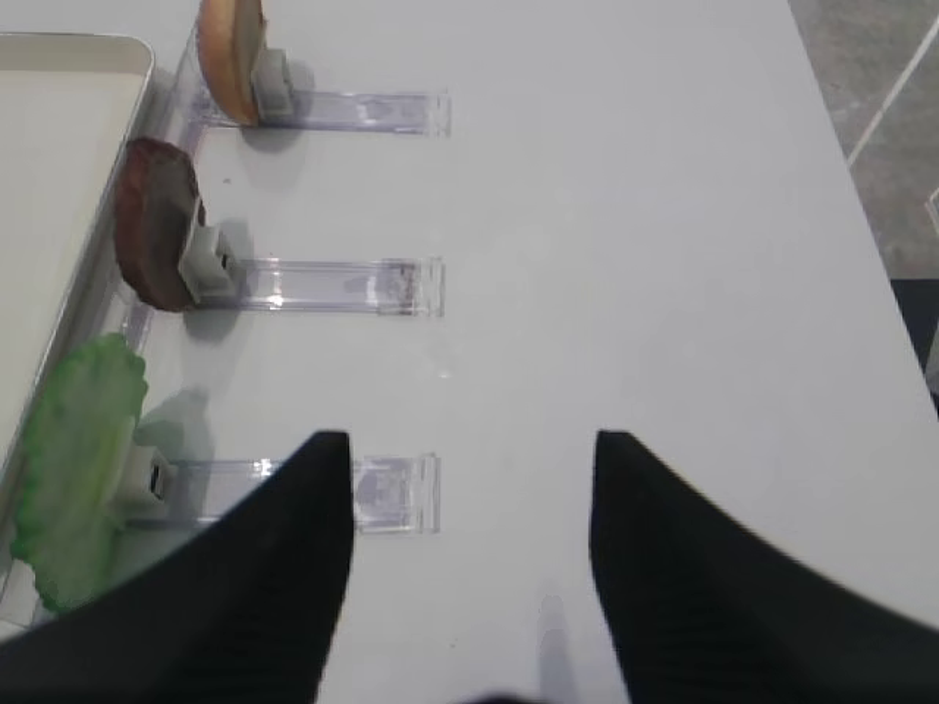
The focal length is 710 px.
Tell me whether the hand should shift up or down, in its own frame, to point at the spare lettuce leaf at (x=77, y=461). Move the gripper down.
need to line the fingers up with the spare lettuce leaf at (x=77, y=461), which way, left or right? Left for the spare lettuce leaf at (x=77, y=461).
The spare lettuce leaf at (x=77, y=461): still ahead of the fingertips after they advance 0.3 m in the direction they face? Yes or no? No
